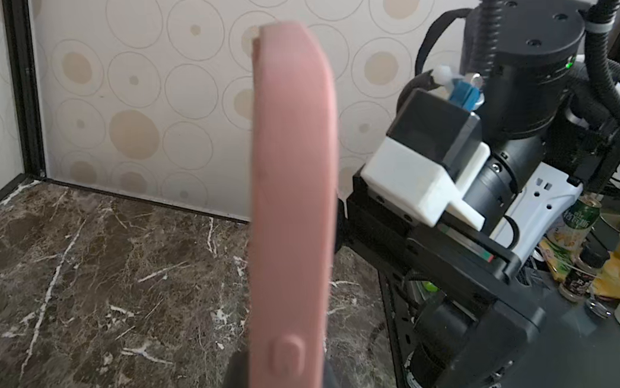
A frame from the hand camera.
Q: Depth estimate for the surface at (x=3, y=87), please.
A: approx. 67.4 centimeters
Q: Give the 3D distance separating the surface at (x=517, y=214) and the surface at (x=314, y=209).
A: approx. 51.5 centimeters
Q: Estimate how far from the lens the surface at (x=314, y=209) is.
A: approx. 5.4 centimeters
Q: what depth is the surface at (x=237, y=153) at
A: approx. 79.6 centimeters
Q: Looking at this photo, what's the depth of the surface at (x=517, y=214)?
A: approx. 50.7 centimeters
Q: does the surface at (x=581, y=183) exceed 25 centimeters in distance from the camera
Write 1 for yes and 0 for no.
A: 1
